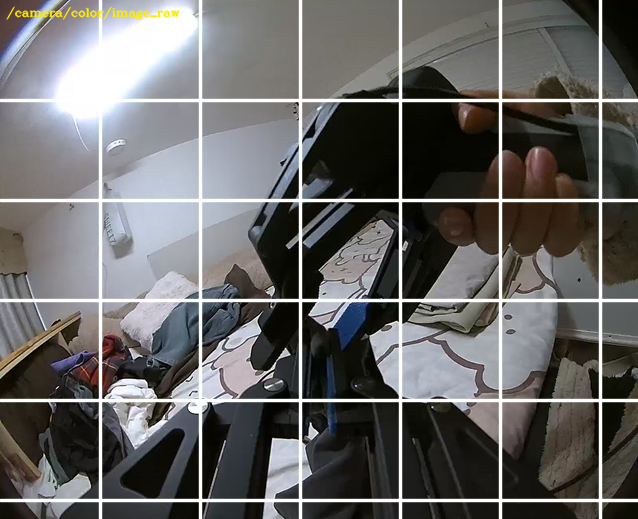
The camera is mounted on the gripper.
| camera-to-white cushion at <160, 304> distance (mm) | 829 |
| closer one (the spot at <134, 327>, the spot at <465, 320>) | spot at <465, 320> |
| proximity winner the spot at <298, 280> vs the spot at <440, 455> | spot at <440, 455> |
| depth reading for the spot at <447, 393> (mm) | 276 |
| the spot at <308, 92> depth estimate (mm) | 1248 |
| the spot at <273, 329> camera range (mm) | 110 |
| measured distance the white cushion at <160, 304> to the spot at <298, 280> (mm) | 959 |
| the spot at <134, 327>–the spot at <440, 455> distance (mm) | 1032 |
